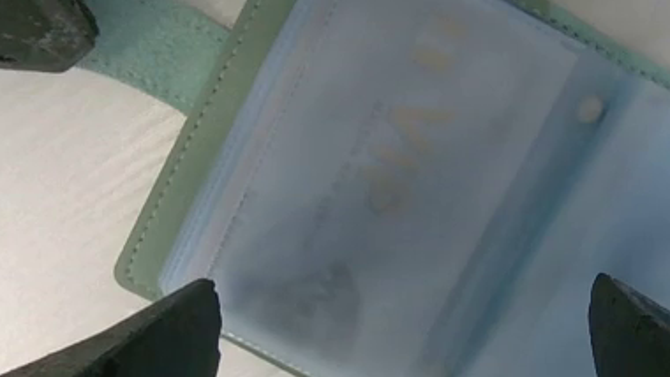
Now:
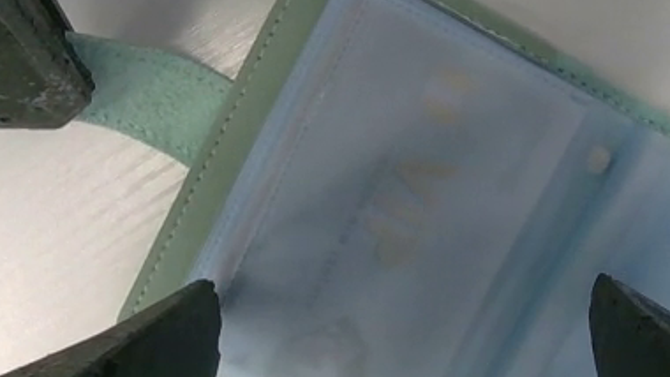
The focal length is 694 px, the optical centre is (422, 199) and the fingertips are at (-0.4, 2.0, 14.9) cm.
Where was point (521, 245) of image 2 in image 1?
[513, 193]
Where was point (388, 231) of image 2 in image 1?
[381, 178]
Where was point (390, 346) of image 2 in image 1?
[382, 295]
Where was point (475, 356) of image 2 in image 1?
[467, 307]
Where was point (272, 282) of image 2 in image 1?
[266, 229]
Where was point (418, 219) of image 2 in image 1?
[411, 166]
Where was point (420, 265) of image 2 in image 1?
[412, 212]
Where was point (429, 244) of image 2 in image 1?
[421, 191]
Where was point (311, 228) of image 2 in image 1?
[304, 174]
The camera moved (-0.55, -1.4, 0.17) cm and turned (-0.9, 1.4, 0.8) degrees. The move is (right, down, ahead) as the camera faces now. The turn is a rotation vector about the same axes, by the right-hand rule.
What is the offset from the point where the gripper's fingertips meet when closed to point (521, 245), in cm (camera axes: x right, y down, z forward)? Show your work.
Match in image 1: (513, 193)
Lens distortion: small
Without the rotation = (513, 193) rotated by (0.9, -1.4, -0.8) degrees = (496, 181)
Shift in y = 181 - 245 = -64 px
Pixels from centre = 181 - 199 = -18 px
Depth = (focal length · move down - pixels from centre · move ahead) / shift = (694 · (-1.4) - (-18) · 0.17) / (-64) = (-971.6 - (-3.06)) / (-64) = -968.54 / (-64) = 15.1 cm
Right of the camera = (x - centre x) · depth / focal length = (521 - 422) · 15.1 / 694 = 2.2 cm
Down from the camera = (y - centre y) · depth / focal length = (245 - 199) · 15.1 / 694 = 1.0 cm
From the fingertips = (right, down, depth) - fingertips = (2.2, 1.0, 15.1) - (-0.4, 2.0, 14.9) = (2.6, -1.0, 0.2) cm
Would closing now pinch that exact spot? maybe
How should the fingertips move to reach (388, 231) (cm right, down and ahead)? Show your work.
Match in image 1: (381, 178)
Lens distortion: small
Without the rotation = (381, 178) rotated by (0.9, -1.4, -0.8) degrees = (364, 168)
Shift in y = 168 - 231 = -63 px
Pixels from centre = 168 - 199 = -31 px
Depth = (focal length · move down - pixels from centre · move ahead) / shift = (694 · (-1.4) - (-31) · 0.17) / (-63) = (-971.6 - (-5.27)) / (-63) = -966.33 / (-63) = 15.3 cm
Right of the camera = (x - centre x) · depth / focal length = (388 - 422) · 15.3 / 694 = -0.7 cm
Down from the camera = (y - centre y) · depth / focal length = (231 - 199) · 15.3 / 694 = 0.7 cm
From the fingertips = (right, down, depth) - fingertips = (-0.7, 0.7, 15.3) - (-0.4, 2.0, 14.9) = (-0.3, -1.3, 0.4) cm
Would closing now pinch that exact spot? maybe
